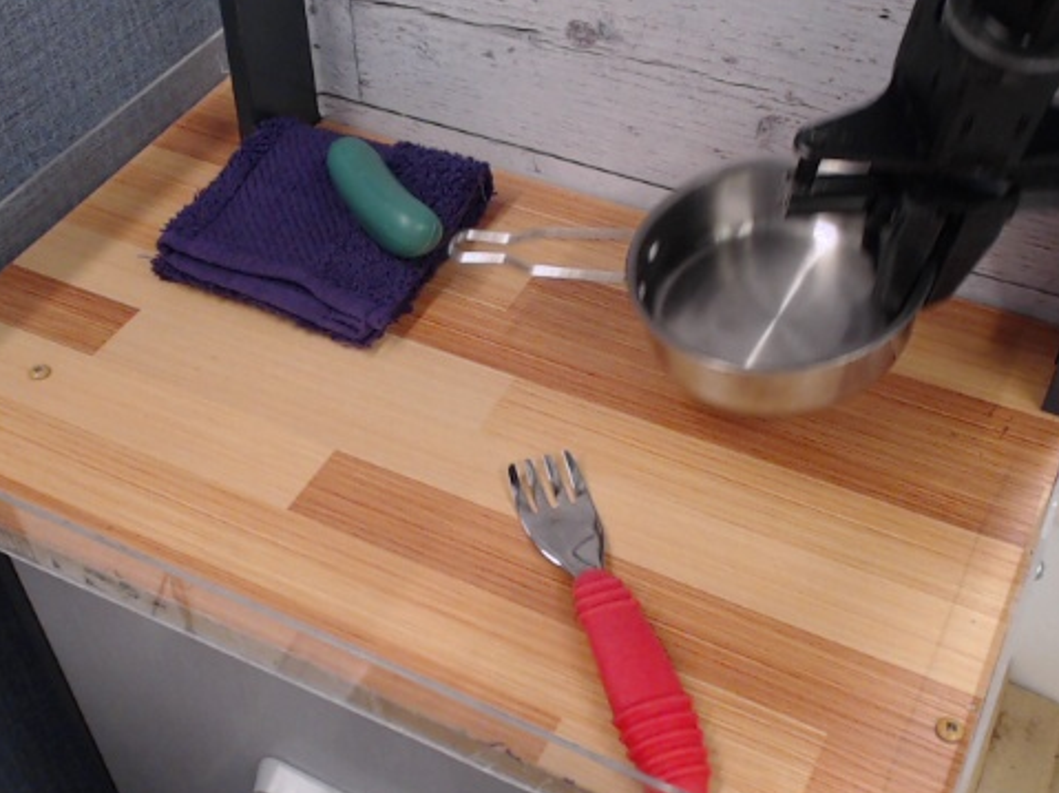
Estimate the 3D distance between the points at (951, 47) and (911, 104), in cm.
3.2
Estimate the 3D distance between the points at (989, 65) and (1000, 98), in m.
0.020
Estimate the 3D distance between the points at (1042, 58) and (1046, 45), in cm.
0.3
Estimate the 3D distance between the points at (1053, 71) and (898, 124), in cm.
5.4
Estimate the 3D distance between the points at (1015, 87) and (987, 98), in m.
0.008
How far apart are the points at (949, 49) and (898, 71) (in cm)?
3.8
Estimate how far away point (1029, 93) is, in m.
0.375
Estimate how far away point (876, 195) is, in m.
0.415
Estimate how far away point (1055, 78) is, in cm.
37.1
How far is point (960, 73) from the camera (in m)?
0.373
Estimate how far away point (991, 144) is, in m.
0.391
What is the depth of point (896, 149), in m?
0.398
